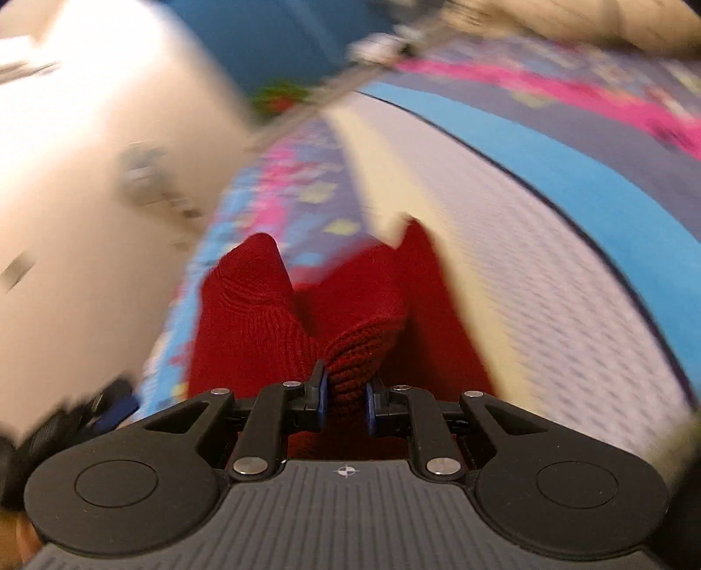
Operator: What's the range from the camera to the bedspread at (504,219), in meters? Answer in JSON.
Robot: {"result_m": 0.32}
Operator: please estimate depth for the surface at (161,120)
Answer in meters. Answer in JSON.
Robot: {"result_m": 1.73}
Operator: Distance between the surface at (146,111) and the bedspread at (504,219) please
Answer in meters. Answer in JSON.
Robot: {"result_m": 2.36}
